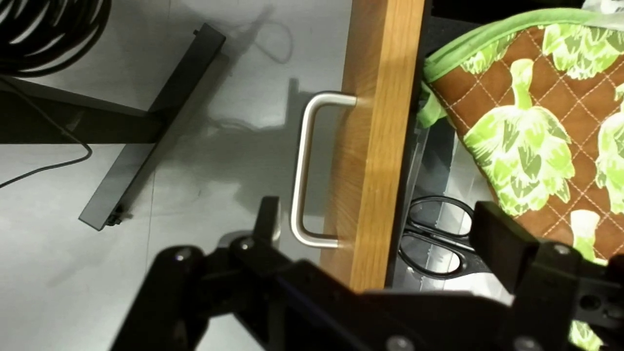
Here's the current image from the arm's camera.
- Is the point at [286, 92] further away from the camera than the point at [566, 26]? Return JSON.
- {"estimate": true}
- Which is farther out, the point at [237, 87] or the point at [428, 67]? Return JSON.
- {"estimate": "point at [237, 87]"}
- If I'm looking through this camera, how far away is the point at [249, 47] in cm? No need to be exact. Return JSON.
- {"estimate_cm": 100}
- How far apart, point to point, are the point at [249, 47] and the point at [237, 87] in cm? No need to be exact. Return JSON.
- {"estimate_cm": 12}
